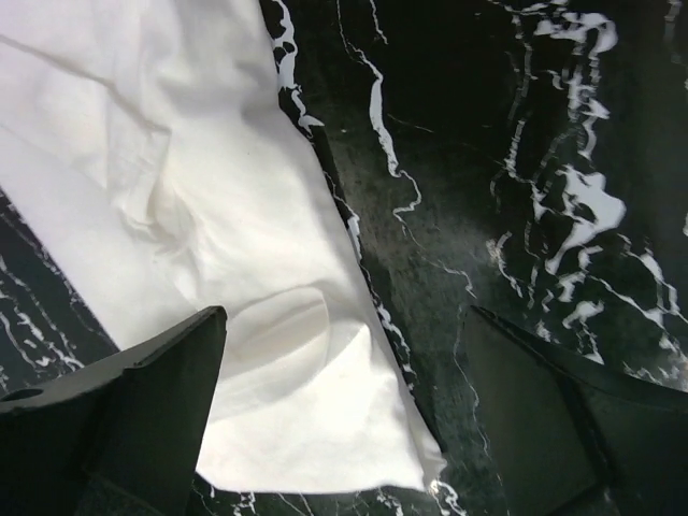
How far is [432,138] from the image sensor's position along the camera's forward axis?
209 mm

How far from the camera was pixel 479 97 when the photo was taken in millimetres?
196

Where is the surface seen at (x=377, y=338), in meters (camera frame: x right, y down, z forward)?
(0.018, 0.047, 0.265)

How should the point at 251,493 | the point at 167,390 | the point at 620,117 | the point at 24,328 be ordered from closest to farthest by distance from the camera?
the point at 167,390
the point at 620,117
the point at 24,328
the point at 251,493

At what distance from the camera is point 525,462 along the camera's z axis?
3.89 inches

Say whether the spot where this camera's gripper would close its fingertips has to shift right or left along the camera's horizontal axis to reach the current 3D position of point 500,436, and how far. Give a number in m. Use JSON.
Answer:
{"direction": "right", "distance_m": 0.044}

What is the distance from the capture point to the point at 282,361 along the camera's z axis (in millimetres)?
240

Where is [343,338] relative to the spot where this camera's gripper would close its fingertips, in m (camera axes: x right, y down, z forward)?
(-0.001, 0.023, 0.088)

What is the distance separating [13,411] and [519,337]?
0.350 feet

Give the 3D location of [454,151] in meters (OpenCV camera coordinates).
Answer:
(0.053, -0.056, 0.210)

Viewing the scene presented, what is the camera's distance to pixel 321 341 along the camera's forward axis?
0.233 meters

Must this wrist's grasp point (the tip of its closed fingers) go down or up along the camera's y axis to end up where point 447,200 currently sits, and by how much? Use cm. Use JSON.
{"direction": "up", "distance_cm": 5.2}

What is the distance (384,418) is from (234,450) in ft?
0.447

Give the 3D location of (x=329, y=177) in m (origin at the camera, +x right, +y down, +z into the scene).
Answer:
(-0.010, -0.046, 0.231)

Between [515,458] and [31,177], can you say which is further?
[31,177]

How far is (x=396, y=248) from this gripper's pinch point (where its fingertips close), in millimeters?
102

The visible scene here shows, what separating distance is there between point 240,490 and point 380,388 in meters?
0.195

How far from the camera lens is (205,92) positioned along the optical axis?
0.686 feet

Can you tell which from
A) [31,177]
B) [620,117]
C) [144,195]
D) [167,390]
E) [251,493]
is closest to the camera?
[167,390]

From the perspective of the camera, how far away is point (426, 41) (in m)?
0.190

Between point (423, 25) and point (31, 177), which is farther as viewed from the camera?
point (31, 177)

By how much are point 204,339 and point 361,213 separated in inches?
5.17

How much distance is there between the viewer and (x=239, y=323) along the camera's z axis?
276mm

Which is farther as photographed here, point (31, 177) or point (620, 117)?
point (31, 177)

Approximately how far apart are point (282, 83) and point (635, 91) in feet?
0.534

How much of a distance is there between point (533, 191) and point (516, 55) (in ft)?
0.212

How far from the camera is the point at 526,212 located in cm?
21.6
